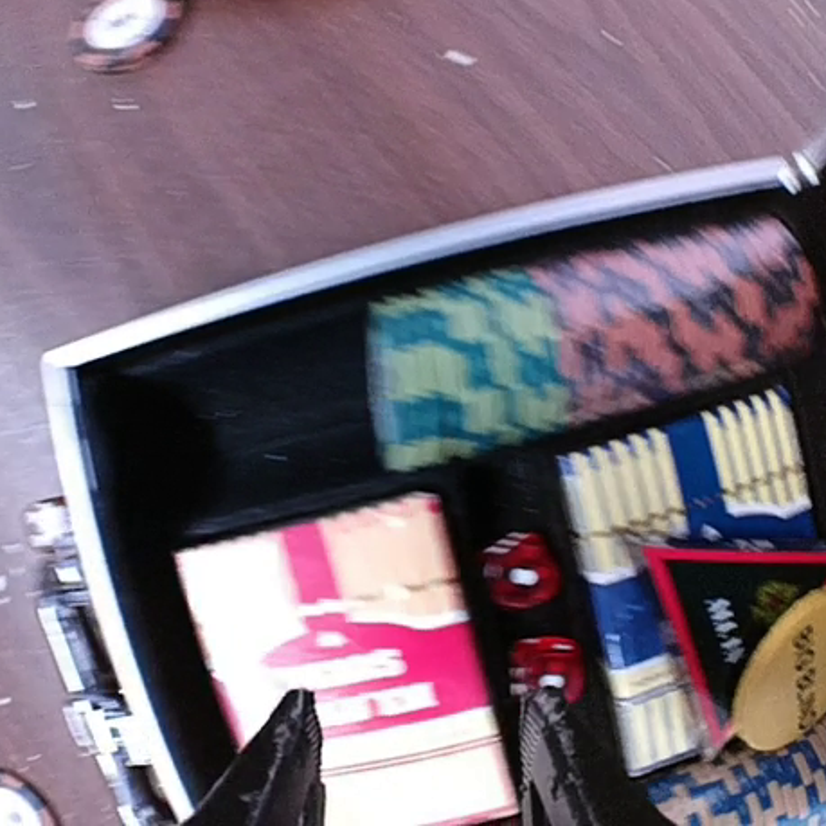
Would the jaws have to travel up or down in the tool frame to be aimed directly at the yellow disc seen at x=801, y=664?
down
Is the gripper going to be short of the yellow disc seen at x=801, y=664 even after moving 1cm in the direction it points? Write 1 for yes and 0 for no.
1
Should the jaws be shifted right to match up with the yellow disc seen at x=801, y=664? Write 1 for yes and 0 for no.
1
